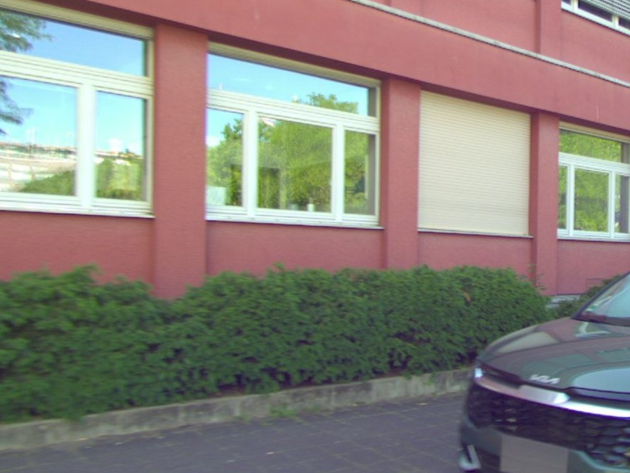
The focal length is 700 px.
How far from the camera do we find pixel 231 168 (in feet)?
44.1

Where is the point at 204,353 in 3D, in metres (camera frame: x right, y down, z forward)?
(-0.91, 0.95, 6.04)

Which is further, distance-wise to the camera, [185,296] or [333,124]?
[333,124]

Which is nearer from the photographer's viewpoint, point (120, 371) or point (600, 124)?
point (120, 371)

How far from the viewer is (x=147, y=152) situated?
7.75m

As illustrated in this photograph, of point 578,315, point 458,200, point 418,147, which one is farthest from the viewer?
point 458,200

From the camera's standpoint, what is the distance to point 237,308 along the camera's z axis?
20.6ft

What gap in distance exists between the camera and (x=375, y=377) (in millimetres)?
7024

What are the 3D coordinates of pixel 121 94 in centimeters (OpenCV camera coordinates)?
(-197, -141, 782)

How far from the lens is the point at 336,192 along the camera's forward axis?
29.7 ft

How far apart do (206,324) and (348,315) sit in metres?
1.37

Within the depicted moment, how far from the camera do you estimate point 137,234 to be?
7.65 metres

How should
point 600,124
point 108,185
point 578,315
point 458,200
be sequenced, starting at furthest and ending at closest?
point 600,124, point 458,200, point 108,185, point 578,315

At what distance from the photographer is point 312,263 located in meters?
8.74

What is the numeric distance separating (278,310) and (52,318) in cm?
181

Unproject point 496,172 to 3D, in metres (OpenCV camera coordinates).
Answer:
(2.79, -0.95, 10.48)

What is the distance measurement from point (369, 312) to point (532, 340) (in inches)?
118

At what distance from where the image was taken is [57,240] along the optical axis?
726 cm

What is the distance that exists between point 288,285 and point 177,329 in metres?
1.13

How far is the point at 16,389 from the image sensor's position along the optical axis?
539cm

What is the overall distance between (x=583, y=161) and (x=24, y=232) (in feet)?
28.8

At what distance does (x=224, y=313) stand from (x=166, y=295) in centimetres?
165

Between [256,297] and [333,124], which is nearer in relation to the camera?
[256,297]
